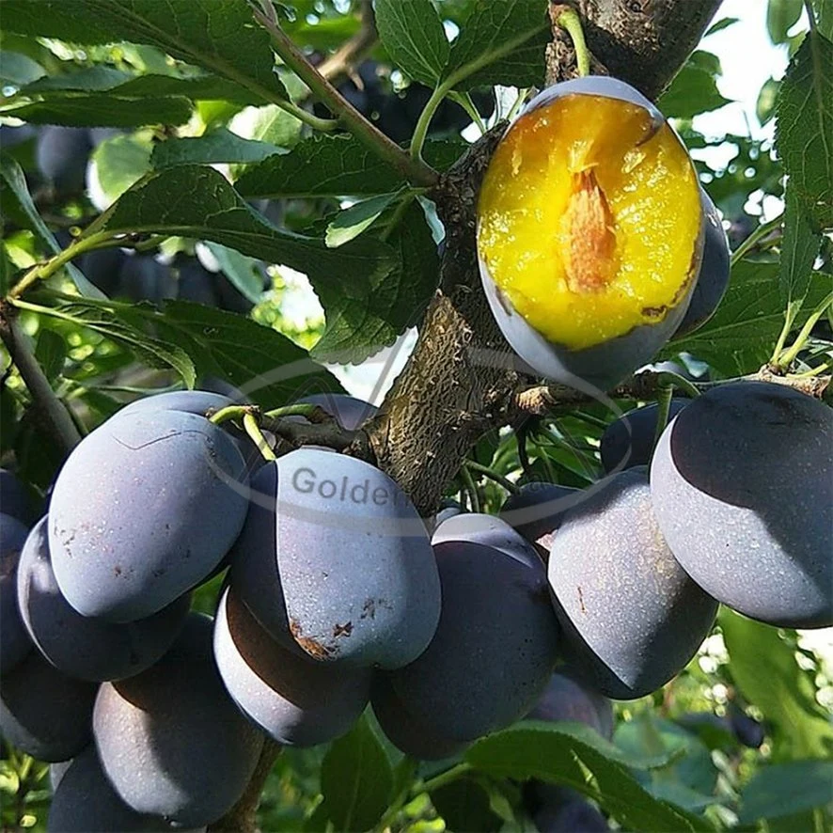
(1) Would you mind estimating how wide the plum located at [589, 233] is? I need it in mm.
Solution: My estimate is 43 mm.
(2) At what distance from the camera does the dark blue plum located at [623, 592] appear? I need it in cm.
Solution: I'd estimate 34.8 cm.
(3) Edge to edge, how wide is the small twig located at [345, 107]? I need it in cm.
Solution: Around 0.4 cm across.
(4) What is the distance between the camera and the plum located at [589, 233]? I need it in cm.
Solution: It's 31.1 cm away.
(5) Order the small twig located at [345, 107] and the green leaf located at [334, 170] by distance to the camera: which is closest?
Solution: It looks like the small twig is nearer.
